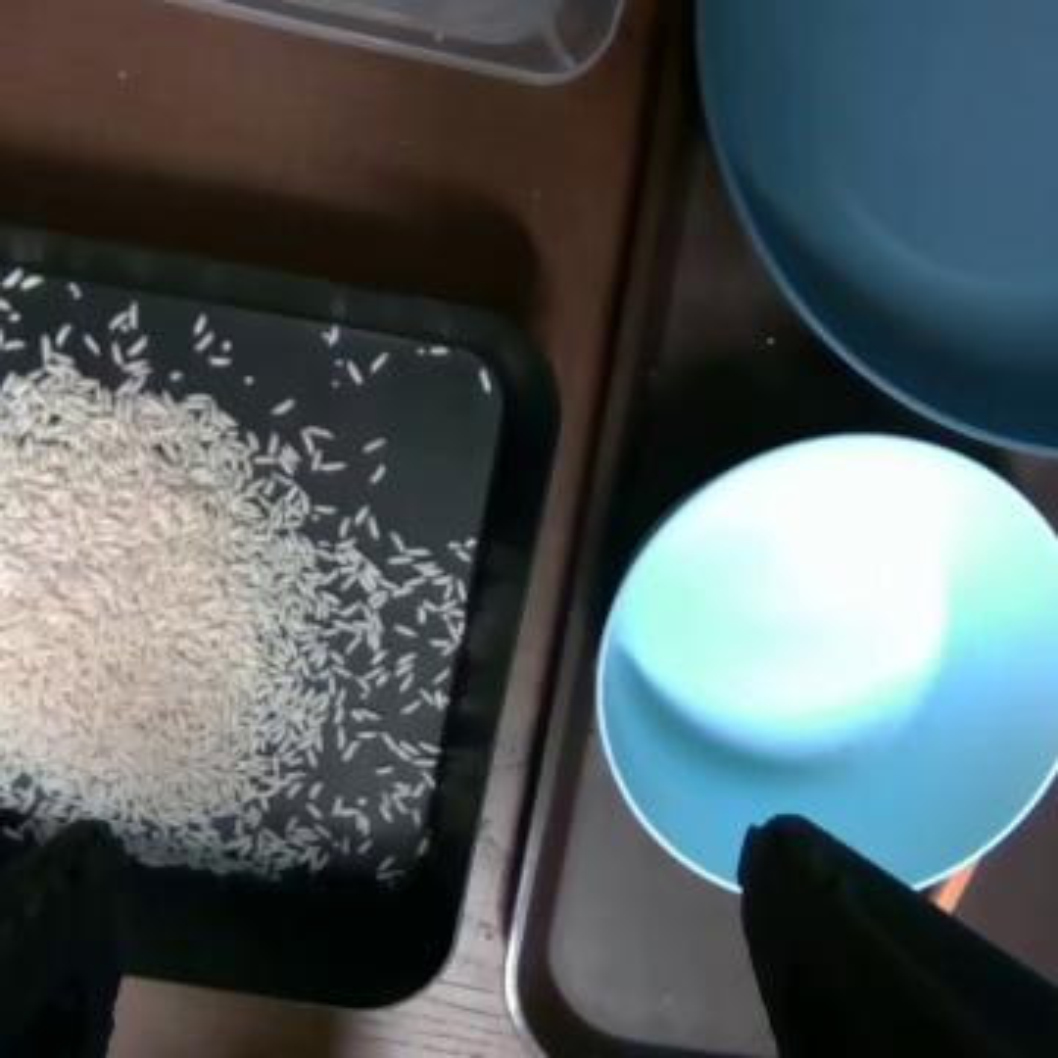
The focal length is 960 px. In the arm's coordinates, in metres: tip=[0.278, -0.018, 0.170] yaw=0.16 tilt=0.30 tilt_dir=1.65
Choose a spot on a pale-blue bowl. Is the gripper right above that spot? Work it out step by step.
Pale-blue bowl: pixel (844, 650)
Where the gripper would land: (411, 554)
Offset right in the image ≈ 0.125 m
Offset up in the image ≈ -0.026 m
Image right, in the arm's axes = (cos(yaw), sin(yaw)) = (cos(0.16), sin(0.16)) = (0.987, 0.159)
Image up, in the arm's axes = (-sin(yaw), cos(yaw)) = (-0.159, 0.987)
Move = offset right × image right + offset up × image up = 0.125 × (0.987, 0.159) + (-0.026) × (-0.159, 0.987) = (0.128, -0.006) m
New position = tip + move = (0.278, -0.018) + (0.128, -0.006) = (0.406, -0.024) m
Distance to move = √(0.128² + (-0.006)²) = 0.128 m
Lined up (within 0.02 m)? 0.128 ≥ 0.02, so no
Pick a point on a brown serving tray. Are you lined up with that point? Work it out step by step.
Brown serving tray: pixel (630, 959)
Where the gripper would land: (411, 554)
Offset right in the image ≈ 0.069 m
Offset up in the image ≈ -0.128 m
Image right, in the arm's axes = (cos(yaw), sin(yaw)) = (cos(0.16), sin(0.16)) = (0.987, 0.159)
Image up, in the arm's axes = (-sin(yaw), cos(yaw)) = (-0.159, 0.987)
Move = offset right × image right + offset up × image up = 0.069 × (0.987, 0.159) + (-0.128) × (-0.159, 0.987) = (0.088, -0.115) m
New position = tip + move = (0.278, -0.018) + (0.088, -0.115) = (0.366, -0.133) m
Distance to move = √(0.088² + (-0.115)²) = 0.145 m
Lined up (within 0.02 m)? 0.145 ≥ 0.02, so no
